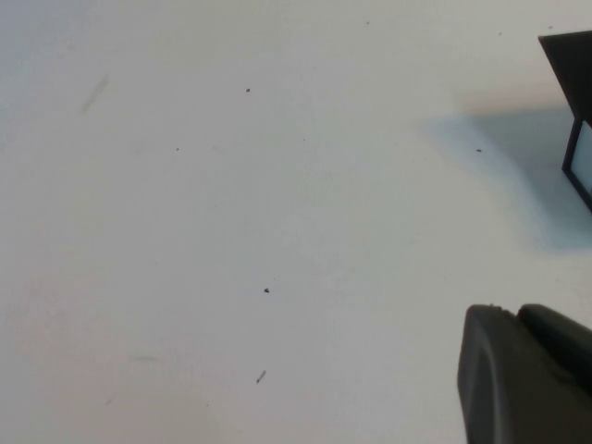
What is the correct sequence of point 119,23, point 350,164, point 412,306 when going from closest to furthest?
1. point 412,306
2. point 350,164
3. point 119,23

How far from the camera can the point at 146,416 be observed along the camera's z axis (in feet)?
0.931

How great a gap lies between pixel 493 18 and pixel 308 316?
0.392 metres

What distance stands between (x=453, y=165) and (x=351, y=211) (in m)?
0.083

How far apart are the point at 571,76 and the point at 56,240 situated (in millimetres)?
348

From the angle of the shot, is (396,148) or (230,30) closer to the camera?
(396,148)

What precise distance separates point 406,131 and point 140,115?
242 mm

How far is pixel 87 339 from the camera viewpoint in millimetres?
327

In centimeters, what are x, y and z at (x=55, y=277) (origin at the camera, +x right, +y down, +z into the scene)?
(-15.6, 3.1, 37.0)

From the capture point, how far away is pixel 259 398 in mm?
281

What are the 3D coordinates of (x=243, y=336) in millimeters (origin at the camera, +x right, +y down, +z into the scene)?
(-27, 60, 311)

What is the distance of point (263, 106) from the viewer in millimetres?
492

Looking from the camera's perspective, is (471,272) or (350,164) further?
(350,164)

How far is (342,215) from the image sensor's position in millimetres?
372

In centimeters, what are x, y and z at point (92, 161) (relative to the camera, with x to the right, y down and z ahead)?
(-16.5, -5.7, 46.6)

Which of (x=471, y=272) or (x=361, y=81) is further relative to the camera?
(x=361, y=81)

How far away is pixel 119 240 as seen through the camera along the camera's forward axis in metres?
0.388

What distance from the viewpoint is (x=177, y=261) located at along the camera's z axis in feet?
1.191

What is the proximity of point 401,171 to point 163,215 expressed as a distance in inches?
6.80

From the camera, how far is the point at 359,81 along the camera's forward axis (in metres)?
0.498

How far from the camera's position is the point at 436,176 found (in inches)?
15.24

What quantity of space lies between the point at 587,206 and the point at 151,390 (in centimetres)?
27.7

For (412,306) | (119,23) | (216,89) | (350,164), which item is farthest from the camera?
(119,23)
